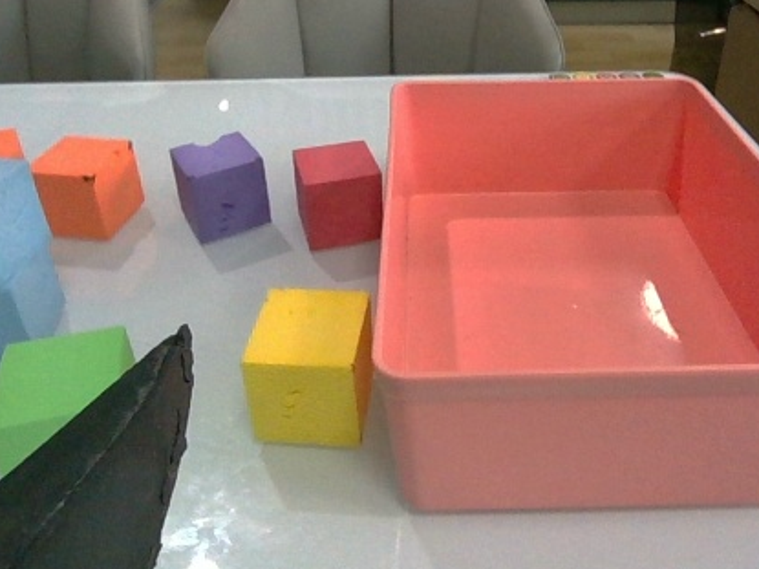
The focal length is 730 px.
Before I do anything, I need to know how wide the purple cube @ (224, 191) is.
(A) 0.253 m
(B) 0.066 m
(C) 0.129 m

B

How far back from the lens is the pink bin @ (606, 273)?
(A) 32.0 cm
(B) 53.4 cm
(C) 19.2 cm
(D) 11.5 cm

B

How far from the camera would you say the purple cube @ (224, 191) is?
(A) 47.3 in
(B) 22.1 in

B

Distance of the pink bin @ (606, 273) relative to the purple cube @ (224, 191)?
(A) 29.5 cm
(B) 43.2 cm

A

